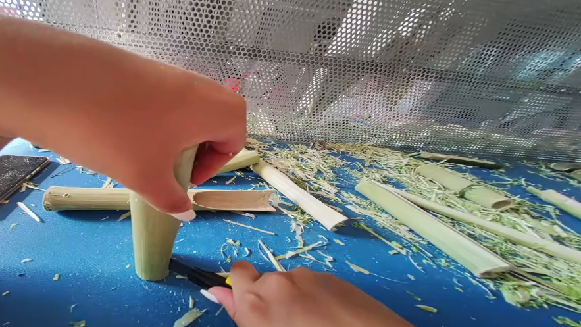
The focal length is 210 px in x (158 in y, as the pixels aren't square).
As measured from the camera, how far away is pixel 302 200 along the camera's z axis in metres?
0.336

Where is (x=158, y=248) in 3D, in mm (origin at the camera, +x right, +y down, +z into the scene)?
(-83, 79, 121)

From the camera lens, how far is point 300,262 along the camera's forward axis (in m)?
0.242

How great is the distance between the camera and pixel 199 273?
147 millimetres

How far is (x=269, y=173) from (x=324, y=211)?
113 mm

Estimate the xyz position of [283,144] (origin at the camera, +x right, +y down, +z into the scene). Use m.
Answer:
(-0.019, -0.072, 0.644)

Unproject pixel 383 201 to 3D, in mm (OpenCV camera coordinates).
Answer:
(133, 80, 435)

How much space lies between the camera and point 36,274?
100mm

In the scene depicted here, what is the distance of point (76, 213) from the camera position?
0.164 m

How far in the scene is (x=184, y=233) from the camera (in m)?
0.208

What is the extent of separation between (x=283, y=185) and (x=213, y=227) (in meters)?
0.155

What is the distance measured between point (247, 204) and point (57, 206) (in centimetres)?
23.6

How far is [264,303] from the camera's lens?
115mm

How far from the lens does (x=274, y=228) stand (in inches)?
10.96

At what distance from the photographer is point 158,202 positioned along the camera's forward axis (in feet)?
0.252

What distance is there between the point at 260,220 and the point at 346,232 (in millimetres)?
113
